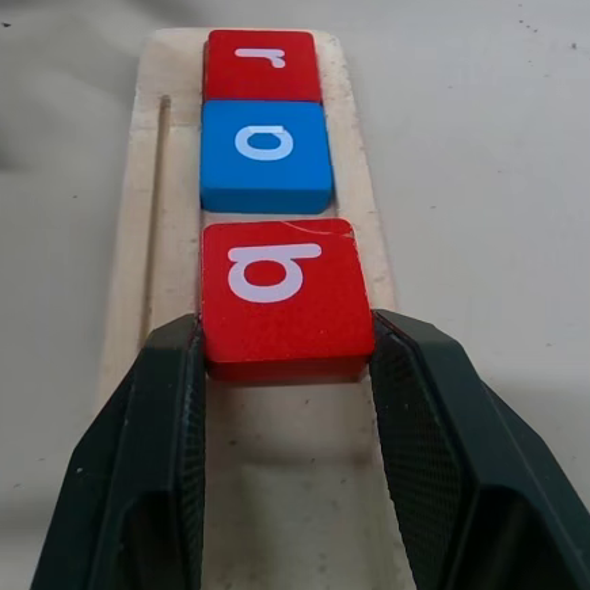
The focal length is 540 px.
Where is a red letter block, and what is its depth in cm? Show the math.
Position in the image: (285, 300)
Edges: (203, 306), (367, 297)
Size in pixels = √((367 − 203)² + (306 − 297)²) = 164 px
Actual size ≈ 3.0 cm
Depth = focal length × actual size ÷ size in pixels = 540 × 3.0 ÷ 164 = 9.9 cm
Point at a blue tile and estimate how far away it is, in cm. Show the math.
Position in the image: (263, 162)
Edges: (201, 156), (329, 158)
Size in pixels = √((329 − 201)² + (158 − 156)²) = 128 px
Actual size ≈ 3.1 cm
Depth = focal length × actual size ÷ size in pixels = 540 × 3.1 ÷ 128 = 13.1 cm
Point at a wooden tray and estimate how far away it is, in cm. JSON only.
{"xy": [300, 514], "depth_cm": 9.5}
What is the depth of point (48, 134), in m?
0.148
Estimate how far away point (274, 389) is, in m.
0.108
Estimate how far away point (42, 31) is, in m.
0.174
